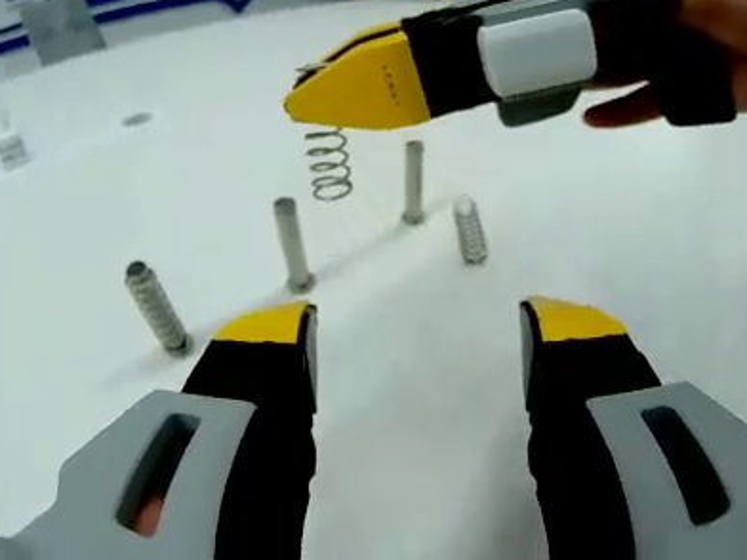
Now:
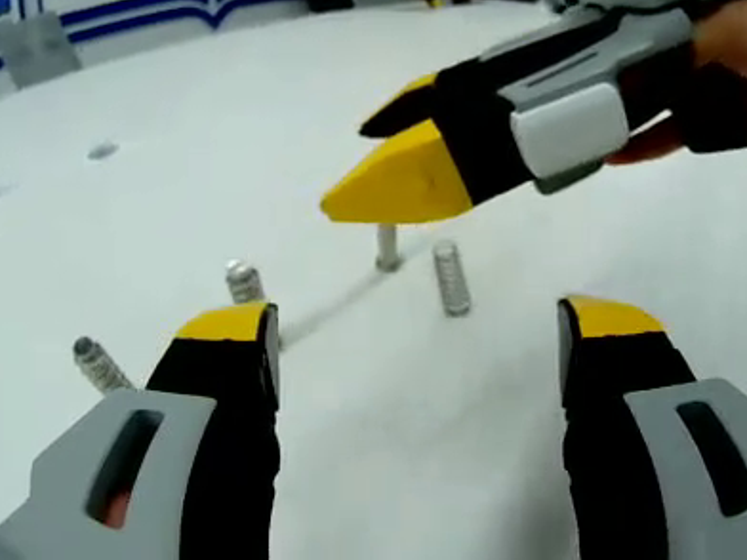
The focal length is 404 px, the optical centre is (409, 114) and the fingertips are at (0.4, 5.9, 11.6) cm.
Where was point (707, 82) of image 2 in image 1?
[689, 44]
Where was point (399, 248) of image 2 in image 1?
[423, 205]
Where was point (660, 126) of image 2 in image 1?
[642, 93]
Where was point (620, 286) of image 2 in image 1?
[624, 246]
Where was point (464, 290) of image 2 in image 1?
[481, 241]
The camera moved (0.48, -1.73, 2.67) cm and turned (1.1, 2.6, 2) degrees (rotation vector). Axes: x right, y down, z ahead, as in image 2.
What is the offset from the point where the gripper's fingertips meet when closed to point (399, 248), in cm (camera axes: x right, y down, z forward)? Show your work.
Same point in image 1: (423, 205)
Lens distortion: too large to triangulate
Depth ≈ 25.7 cm
Right of the camera ≈ -0.7 cm
Down from the camera ≈ 8.9 cm
Offset = (right, down, depth) - fingertips = (-0.7, 8.9, 25.7) - (0.4, 5.9, 11.6) = (-1.1, 3.0, 14.1) cm
Between the fingers? no
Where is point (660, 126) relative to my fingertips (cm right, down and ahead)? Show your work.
Same point in image 1: (642, 93)
Lens distortion: too large to triangulate
Depth ≈ 15.3 cm
Right of the camera ≈ 11.0 cm
Down from the camera ≈ 0.5 cm
Offset = (right, down, depth) - fingertips = (11.0, 0.5, 15.3) - (0.4, 5.9, 11.6) = (10.6, -5.4, 3.7) cm
Between the fingers? no
